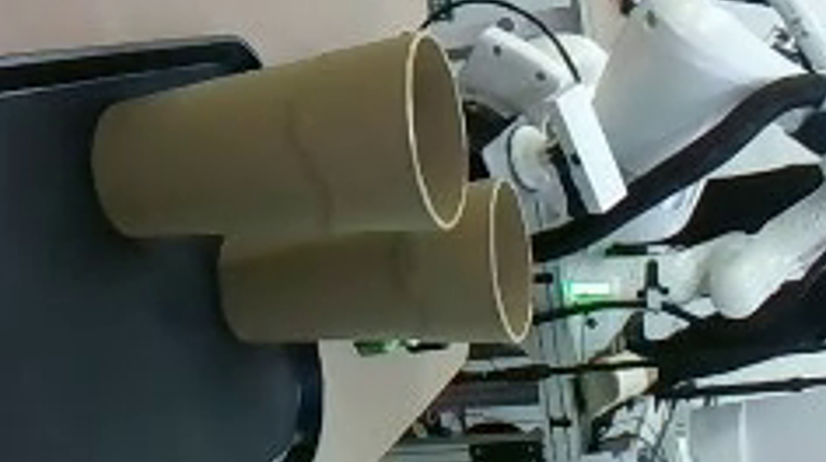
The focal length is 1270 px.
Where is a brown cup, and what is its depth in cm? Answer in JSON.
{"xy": [334, 141], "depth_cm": 52.0}
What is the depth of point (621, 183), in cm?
78.5
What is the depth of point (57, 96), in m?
0.557
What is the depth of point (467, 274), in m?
0.628
